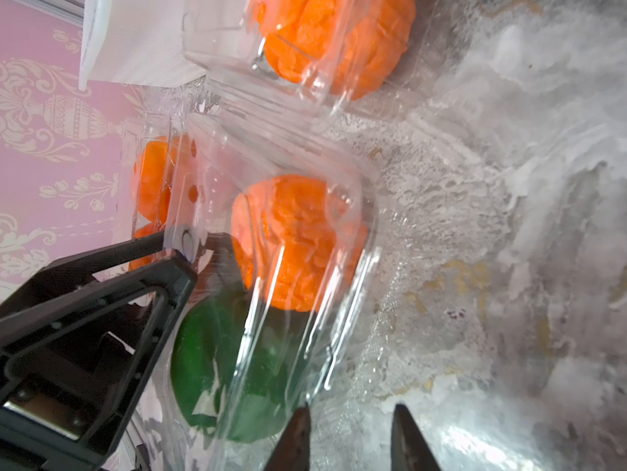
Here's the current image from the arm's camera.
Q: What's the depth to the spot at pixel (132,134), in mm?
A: 755 millimetres
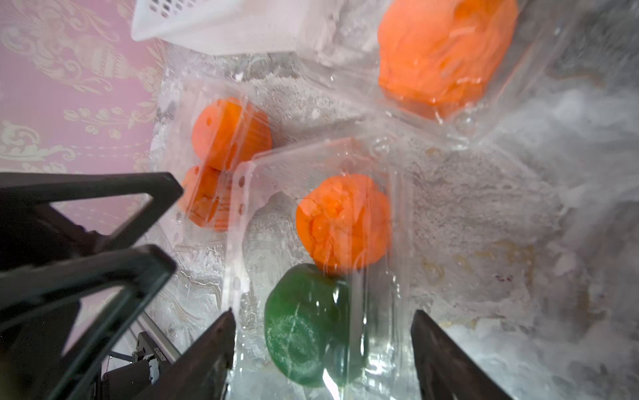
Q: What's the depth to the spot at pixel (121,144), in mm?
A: 569 millimetres
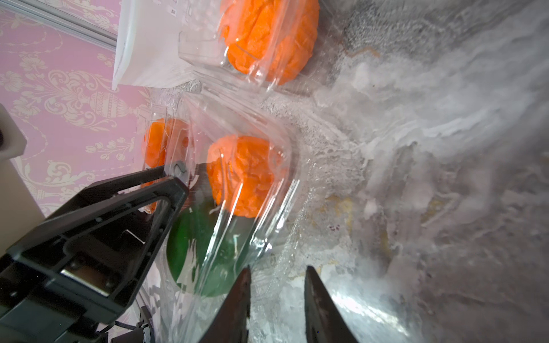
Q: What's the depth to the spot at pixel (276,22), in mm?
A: 113 millimetres
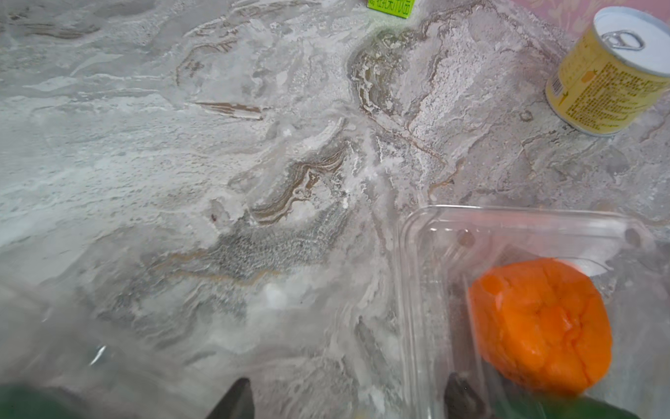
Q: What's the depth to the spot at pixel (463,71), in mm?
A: 298 millimetres
